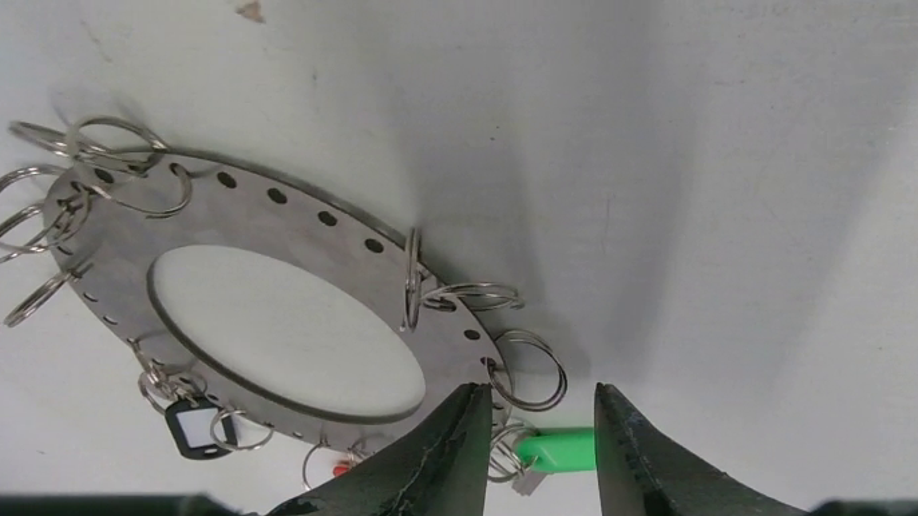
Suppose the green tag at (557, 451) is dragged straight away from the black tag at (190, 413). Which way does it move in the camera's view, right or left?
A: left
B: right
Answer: B: right
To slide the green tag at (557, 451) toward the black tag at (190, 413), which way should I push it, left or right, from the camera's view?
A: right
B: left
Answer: B: left
